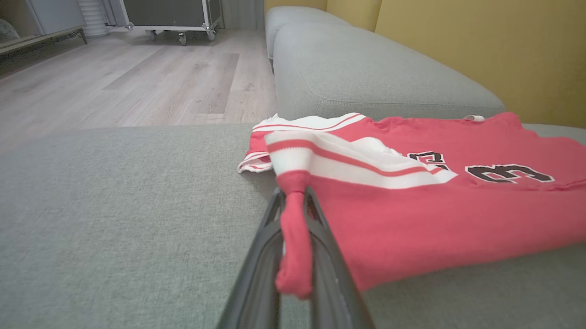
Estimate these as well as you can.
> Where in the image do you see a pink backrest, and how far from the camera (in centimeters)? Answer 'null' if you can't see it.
null
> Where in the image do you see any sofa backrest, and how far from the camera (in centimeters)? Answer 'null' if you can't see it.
<464, 43>, 73.4 cm
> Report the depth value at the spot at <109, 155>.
Around 23.0 cm
